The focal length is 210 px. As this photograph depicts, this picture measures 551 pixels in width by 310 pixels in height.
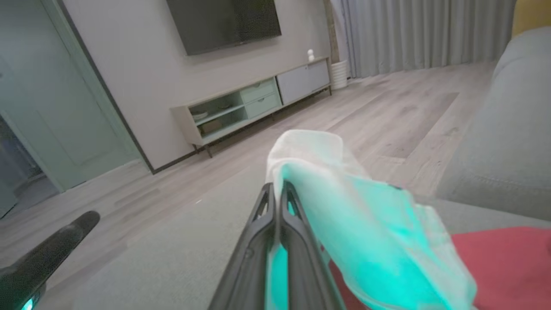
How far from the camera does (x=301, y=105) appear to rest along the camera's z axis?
2884 millimetres

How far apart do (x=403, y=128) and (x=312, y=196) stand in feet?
5.109

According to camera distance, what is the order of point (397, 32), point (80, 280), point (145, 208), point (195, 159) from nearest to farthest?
1. point (80, 280)
2. point (145, 208)
3. point (195, 159)
4. point (397, 32)

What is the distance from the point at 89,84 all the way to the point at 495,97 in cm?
308.7

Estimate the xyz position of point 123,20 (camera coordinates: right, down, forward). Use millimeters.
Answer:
(-1204, -1204, 1616)

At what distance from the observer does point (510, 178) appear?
0.338 metres

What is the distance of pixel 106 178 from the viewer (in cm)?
242.1

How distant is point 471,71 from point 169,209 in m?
3.103

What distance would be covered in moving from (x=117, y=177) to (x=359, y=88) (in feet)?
10.405

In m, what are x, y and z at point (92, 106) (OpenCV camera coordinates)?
(-1.979, -0.709, 2.224)

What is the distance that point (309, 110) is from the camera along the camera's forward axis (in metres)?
2.517

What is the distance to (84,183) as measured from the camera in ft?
7.881

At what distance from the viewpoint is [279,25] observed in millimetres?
2470

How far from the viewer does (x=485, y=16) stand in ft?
7.232

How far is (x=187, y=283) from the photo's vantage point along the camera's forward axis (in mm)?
284

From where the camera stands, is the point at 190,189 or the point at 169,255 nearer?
the point at 169,255

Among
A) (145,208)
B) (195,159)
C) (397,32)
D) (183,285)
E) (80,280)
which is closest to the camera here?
(183,285)

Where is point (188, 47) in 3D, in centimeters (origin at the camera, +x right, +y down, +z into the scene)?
(-79.1, -113.6, 190.6)

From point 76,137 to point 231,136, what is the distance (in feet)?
5.386

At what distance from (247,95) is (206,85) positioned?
44.9 centimetres

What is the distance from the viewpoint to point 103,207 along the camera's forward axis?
1657mm

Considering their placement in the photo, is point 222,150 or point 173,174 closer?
point 173,174

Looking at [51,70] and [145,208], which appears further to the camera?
[51,70]
